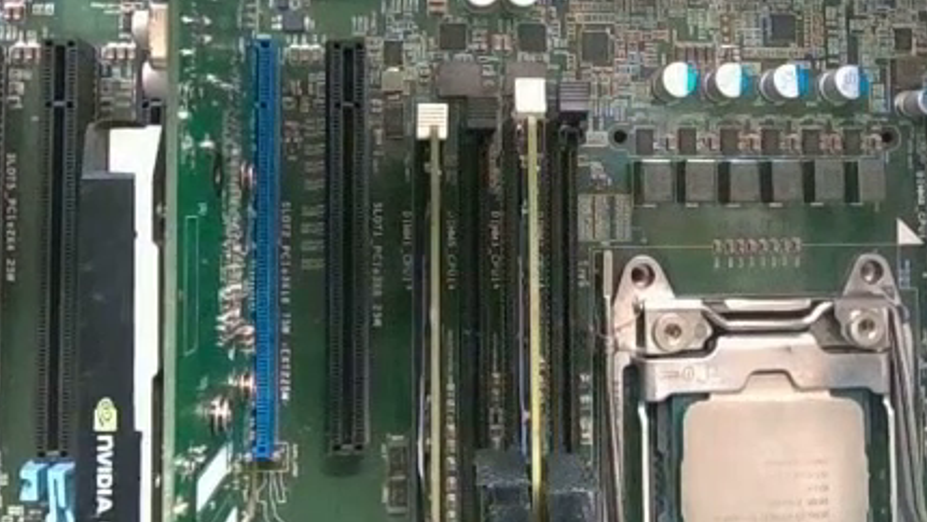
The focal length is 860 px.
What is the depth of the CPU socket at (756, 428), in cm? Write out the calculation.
Actual span ~ 7.4 cm
Edges: (609, 428), (919, 428)
Span in pixels = 919 - 609 = 310 px
Depth = focal length * actual span / span in pixels = 860 * 7.4 / 310 = 20.5 cm
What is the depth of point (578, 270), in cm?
19.8
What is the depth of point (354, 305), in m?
0.19
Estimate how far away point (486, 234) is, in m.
0.20
